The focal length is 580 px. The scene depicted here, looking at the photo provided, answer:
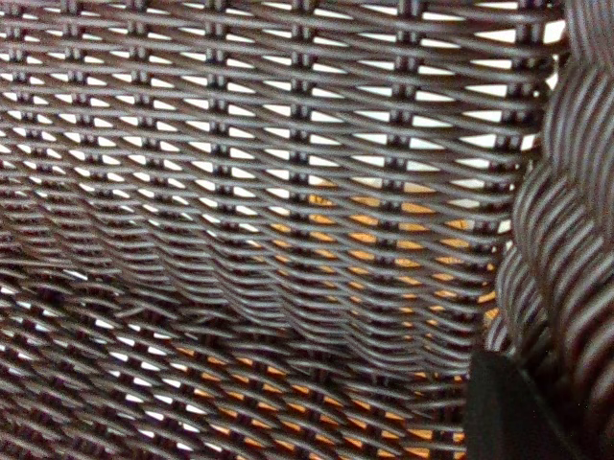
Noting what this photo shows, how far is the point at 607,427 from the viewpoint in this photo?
10.4cm

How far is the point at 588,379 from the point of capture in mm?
111

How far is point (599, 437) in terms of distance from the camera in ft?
0.351

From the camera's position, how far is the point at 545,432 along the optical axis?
0.092 meters
